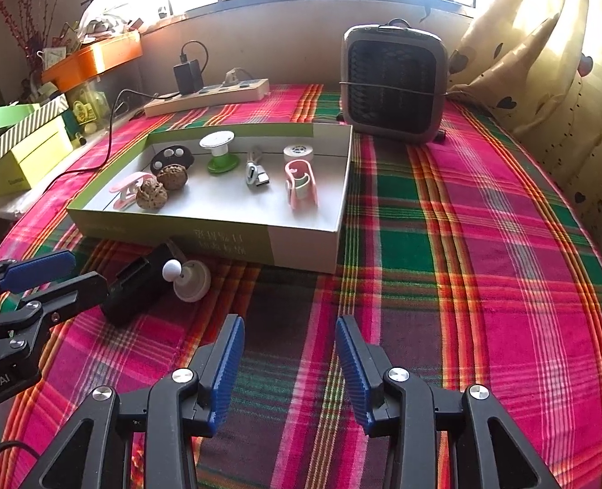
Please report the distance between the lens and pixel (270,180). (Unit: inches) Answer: approximately 9.5 in
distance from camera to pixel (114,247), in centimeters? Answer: approximately 19.8 cm
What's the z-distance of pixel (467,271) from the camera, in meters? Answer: approximately 0.164 m
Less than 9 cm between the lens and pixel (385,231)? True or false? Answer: false
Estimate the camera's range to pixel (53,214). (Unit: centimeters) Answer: approximately 25.4 cm
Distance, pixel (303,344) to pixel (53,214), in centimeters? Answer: approximately 35.4 cm
